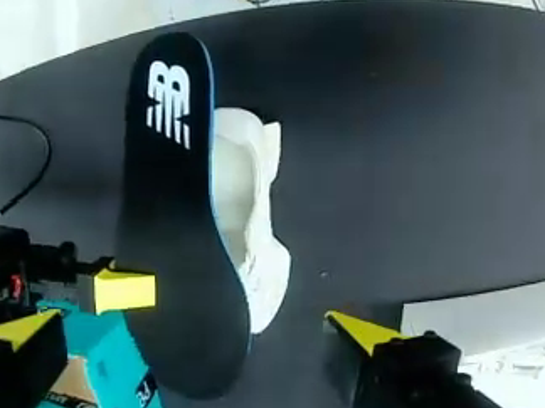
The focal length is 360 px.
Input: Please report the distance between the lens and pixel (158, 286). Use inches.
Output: 8.8
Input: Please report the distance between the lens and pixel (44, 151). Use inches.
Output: 18.9
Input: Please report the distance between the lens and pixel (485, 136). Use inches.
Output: 15.8
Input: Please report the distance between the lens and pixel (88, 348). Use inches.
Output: 15.4
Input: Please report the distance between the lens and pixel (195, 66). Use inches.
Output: 8.1
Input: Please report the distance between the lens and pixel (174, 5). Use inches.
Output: 40.6
